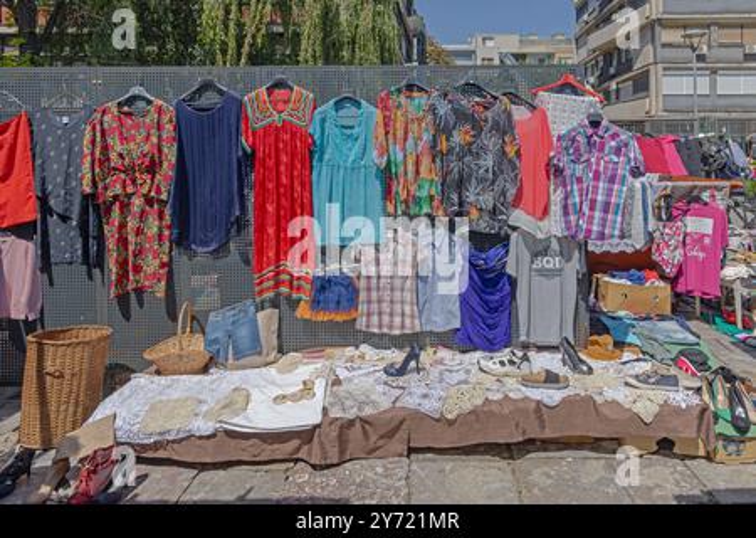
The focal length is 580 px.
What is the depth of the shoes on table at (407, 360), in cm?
417.6
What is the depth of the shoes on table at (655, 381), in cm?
374.6
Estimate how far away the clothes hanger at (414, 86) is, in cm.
453.5
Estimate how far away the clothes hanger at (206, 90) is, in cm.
462.5
